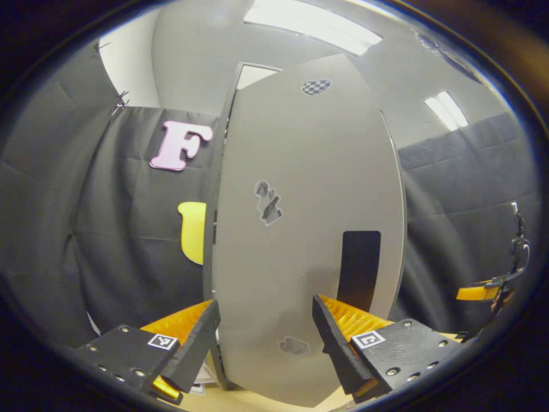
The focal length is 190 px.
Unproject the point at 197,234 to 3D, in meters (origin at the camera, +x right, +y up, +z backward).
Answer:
(-0.337, -0.145, -0.744)

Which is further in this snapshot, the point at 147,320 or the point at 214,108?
the point at 214,108

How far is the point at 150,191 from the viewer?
675mm

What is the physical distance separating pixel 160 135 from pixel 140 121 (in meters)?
0.182

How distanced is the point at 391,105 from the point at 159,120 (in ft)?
6.069

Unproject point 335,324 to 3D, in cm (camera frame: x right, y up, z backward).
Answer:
(4.0, -8.3, -8.7)

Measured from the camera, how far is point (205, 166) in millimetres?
857

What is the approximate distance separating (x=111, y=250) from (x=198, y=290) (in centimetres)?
44.1

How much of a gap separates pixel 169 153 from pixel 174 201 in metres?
0.281

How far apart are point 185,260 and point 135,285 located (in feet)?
0.899

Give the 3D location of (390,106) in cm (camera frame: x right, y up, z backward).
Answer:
(109.6, 103.1, -118.7)

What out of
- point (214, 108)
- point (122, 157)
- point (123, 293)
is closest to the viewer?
point (123, 293)

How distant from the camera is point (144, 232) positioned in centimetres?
62.1

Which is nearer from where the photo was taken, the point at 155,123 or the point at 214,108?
the point at 155,123

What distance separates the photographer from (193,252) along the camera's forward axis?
71.8cm

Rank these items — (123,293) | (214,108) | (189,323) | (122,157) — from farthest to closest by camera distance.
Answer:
(214,108), (122,157), (123,293), (189,323)

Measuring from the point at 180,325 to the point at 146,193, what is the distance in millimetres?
786

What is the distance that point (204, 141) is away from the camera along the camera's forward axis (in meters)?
0.888

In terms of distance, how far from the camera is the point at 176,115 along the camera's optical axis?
82.9 cm

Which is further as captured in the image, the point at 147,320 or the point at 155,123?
the point at 155,123

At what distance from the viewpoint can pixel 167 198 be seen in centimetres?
71.6

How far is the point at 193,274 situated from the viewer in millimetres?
701

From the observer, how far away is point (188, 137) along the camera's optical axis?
33.15 inches
